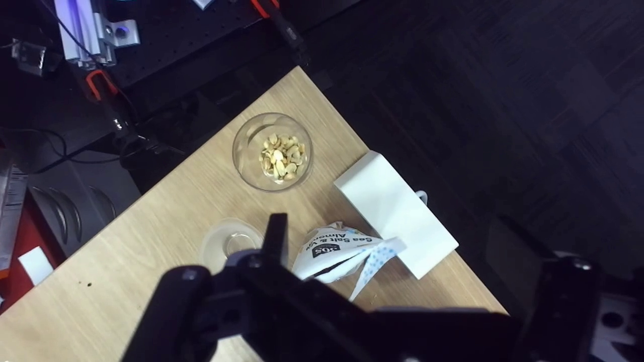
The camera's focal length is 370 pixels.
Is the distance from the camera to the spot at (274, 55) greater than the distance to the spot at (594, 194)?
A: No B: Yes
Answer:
A: No
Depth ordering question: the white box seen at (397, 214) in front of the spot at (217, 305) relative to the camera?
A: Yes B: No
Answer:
B: No
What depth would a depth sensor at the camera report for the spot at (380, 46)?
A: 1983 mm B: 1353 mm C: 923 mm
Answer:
B: 1353 mm
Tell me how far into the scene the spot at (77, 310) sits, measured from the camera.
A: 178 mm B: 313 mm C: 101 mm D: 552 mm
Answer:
D: 552 mm
